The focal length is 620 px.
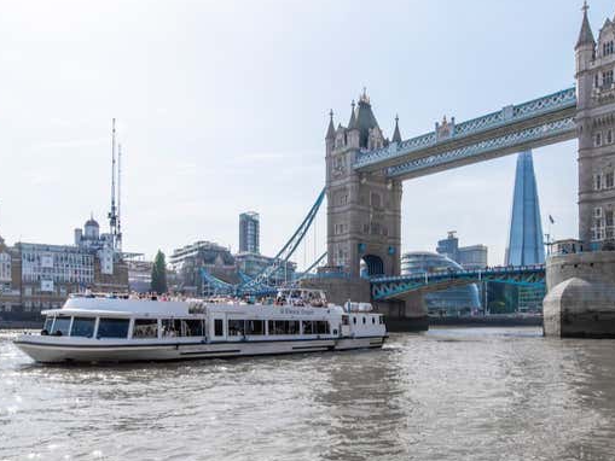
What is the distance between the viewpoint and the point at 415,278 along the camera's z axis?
7508cm

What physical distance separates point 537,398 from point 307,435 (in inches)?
295

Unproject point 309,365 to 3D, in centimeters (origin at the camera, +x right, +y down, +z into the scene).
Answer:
(14, 630, 2867)

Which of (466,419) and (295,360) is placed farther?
(295,360)

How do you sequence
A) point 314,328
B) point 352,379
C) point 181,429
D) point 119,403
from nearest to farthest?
point 181,429 < point 119,403 < point 352,379 < point 314,328

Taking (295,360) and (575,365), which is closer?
(575,365)

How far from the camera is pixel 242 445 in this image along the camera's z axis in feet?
37.6

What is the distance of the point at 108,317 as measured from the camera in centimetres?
2876

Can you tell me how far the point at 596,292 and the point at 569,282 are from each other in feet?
7.53

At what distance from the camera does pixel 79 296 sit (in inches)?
1190

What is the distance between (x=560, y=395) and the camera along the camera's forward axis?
17.0 m

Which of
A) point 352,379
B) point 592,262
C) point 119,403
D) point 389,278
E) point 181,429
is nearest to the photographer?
point 181,429

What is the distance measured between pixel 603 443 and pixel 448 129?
6447cm

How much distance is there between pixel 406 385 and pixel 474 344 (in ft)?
93.0

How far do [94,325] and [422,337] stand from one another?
42.6 m

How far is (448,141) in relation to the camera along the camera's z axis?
7235 cm

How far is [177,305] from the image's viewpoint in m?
31.1

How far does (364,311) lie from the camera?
44552 millimetres

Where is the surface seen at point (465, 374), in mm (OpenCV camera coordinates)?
(6129, 5596, 23289)

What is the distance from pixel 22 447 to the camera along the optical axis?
1190 cm

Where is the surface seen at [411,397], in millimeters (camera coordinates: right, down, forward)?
(2953, 4755, 17177)

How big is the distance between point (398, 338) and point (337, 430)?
165 ft

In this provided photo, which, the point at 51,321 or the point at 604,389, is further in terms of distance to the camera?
the point at 51,321
